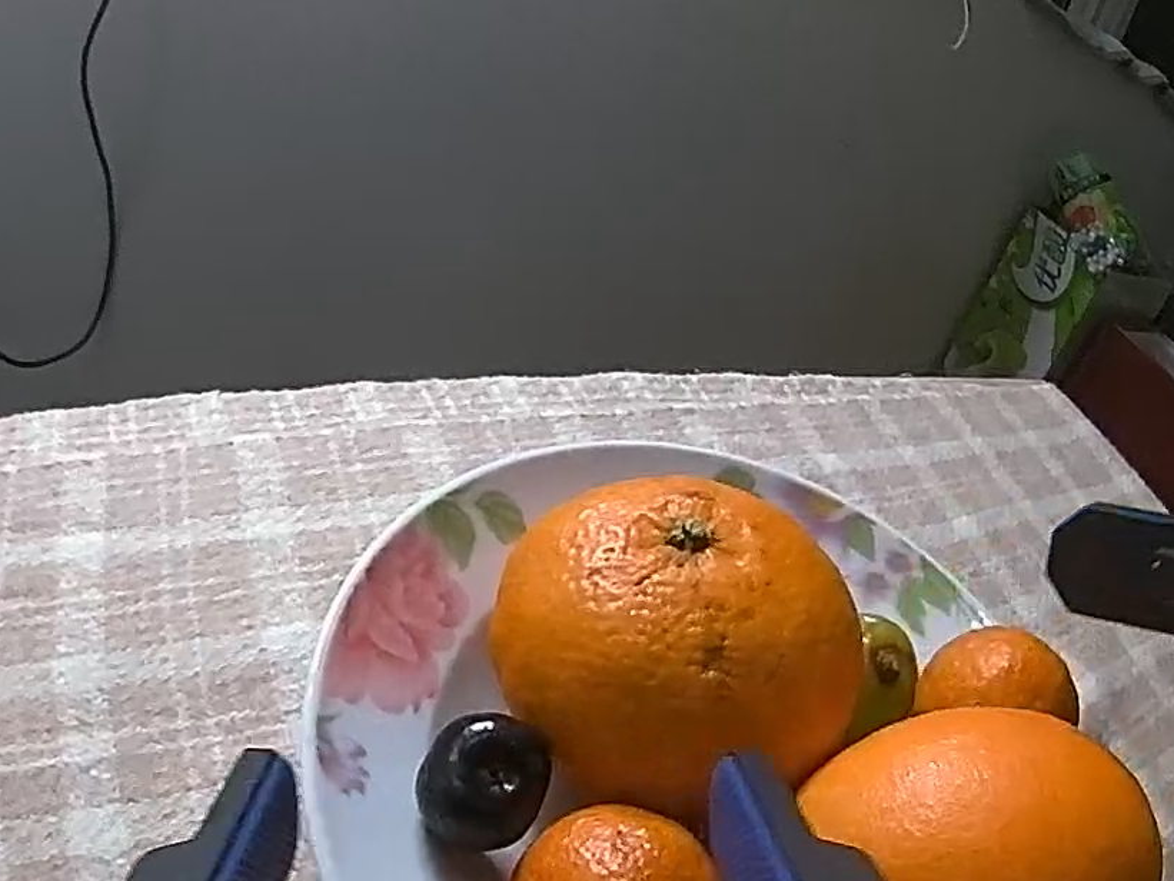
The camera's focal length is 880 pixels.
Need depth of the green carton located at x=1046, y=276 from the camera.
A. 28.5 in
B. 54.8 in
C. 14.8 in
A. 28.5 in
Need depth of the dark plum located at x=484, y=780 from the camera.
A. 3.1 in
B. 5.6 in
B. 5.6 in
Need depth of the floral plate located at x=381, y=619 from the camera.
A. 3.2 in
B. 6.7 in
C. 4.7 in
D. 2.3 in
B. 6.7 in
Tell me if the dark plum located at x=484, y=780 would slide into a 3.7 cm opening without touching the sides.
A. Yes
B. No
A. Yes
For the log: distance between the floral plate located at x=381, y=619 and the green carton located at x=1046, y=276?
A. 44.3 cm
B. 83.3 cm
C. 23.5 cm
B. 83.3 cm
